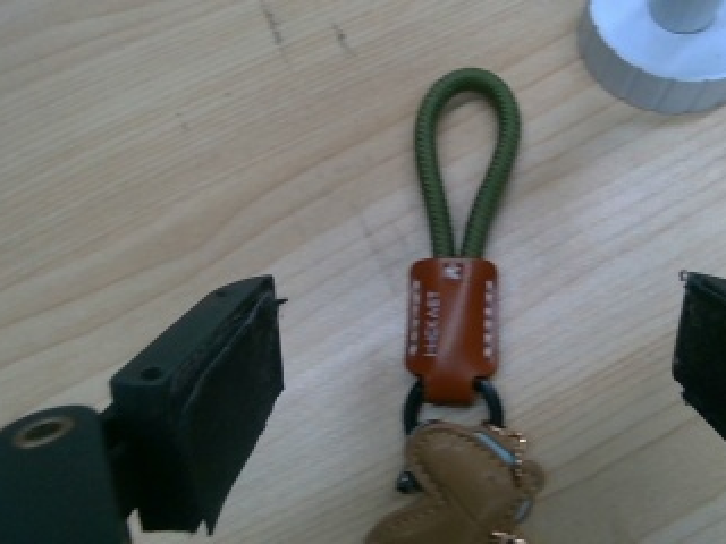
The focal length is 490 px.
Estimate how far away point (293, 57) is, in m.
0.175
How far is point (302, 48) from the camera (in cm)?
17.6
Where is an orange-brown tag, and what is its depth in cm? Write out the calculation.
Pixel: (452, 316)
Edge pixels: (451, 259), (451, 404)
Apparent span = 404 − 259 = 145 px
True span ≈ 4.0 cm
Distance = focal length × true span ÷ apparent span = 490 × 4.0 ÷ 145 = 13.5 cm
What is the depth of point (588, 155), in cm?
15.6
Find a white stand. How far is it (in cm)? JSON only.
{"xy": [672, 51], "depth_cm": 14.8}
